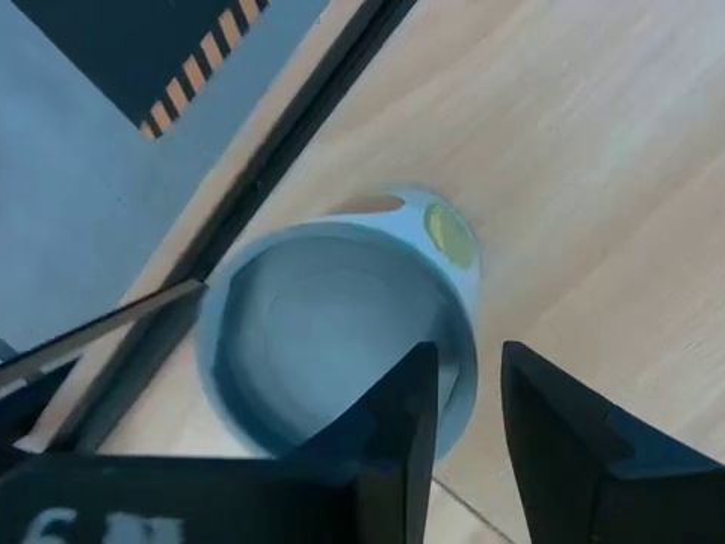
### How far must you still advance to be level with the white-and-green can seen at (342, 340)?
about 0.012 m

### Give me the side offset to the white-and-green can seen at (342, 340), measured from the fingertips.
left by 0.030 m

